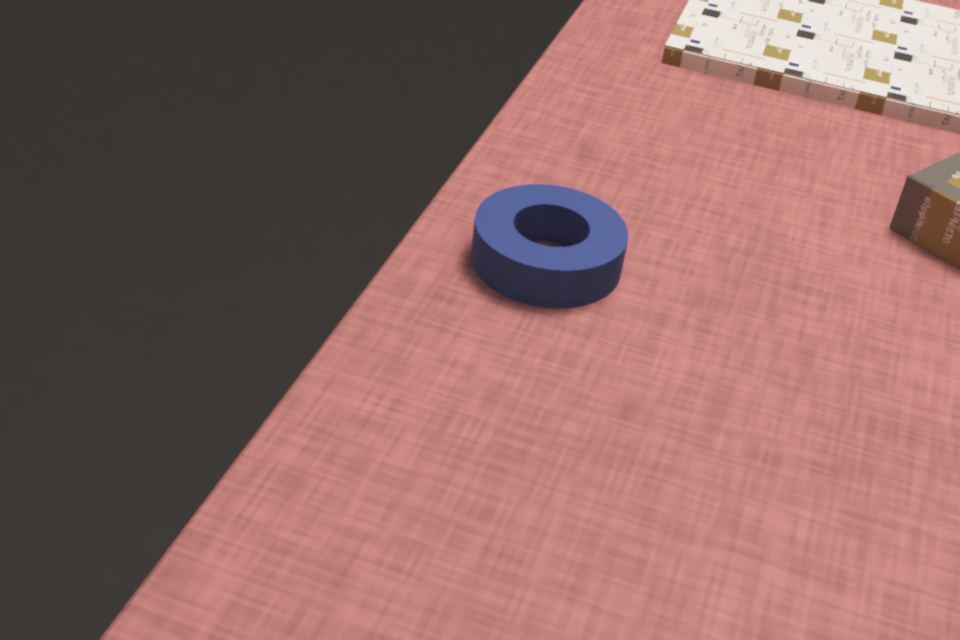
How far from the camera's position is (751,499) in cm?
43.9

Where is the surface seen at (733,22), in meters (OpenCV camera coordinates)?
(0.145, -0.170, 0.731)

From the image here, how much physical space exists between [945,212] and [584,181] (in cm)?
16.1

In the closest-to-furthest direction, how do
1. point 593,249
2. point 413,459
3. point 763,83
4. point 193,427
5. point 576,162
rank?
1. point 413,459
2. point 593,249
3. point 576,162
4. point 763,83
5. point 193,427

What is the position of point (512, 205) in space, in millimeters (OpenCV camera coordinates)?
(14, -48, 537)

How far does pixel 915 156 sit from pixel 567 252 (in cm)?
23.6

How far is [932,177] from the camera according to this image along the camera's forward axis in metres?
0.57

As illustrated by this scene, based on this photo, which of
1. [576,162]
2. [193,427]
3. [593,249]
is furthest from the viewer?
[193,427]

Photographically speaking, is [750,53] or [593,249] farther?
[750,53]

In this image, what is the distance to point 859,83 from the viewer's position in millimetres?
684

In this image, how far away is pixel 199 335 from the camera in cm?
158.9

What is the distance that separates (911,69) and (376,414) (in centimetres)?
41.0

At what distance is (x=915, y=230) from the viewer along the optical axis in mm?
578

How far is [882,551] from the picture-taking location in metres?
0.42

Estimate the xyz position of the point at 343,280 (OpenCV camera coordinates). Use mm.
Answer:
(-183, -53, 1710)

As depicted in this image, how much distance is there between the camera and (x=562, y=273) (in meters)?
0.50

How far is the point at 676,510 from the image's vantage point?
0.43m

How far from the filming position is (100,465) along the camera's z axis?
139.6 cm

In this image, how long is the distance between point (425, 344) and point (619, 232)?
0.10 m

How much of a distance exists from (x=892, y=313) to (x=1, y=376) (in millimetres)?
1209

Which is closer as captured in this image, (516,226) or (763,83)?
(516,226)

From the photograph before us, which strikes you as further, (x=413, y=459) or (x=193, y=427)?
(x=193, y=427)

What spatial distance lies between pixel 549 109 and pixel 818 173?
0.14 meters
